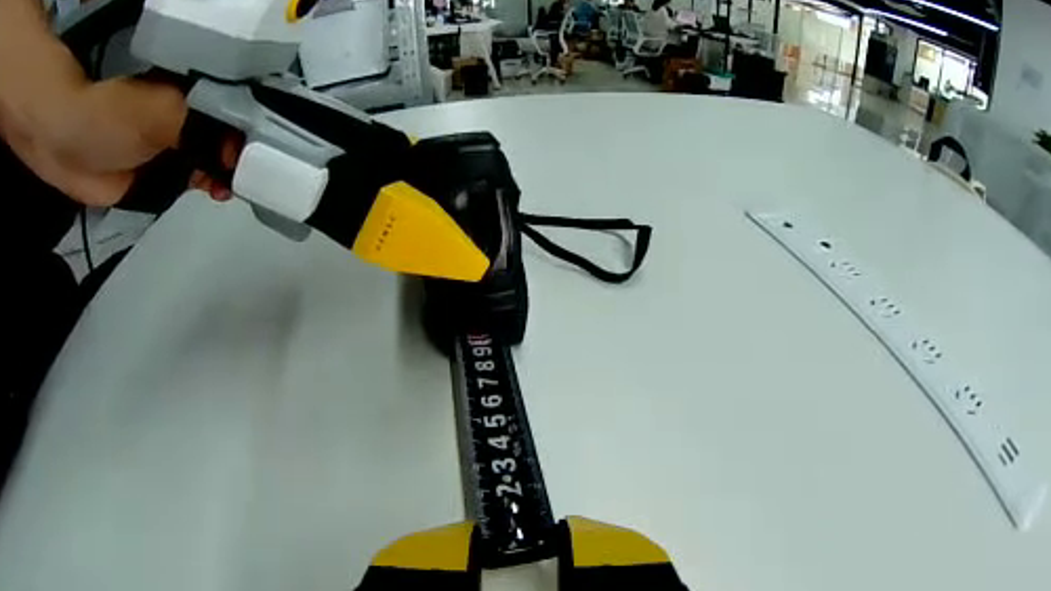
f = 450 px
If you scanned the image starting at its left edge, which would you reach last, the tape measure at pixel (503,476) or the white power strip at pixel (820,253)? Format: JSON -> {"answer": "the white power strip"}
With a depth crop keeping only points farther than some threshold, which of the tape measure at pixel (503,476) or the white power strip at pixel (820,253) could be kept while the other is removed? Format: JSON -> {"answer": "the white power strip"}
Horizontally speaking, is the tape measure at pixel (503,476) between the white power strip at pixel (820,253) and the left edge of the image? Format: JSON -> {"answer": "yes"}
If the white power strip at pixel (820,253) is ranked as less distant from the camera than the tape measure at pixel (503,476), is that ranking correct or wrong? Format: JSON -> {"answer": "wrong"}
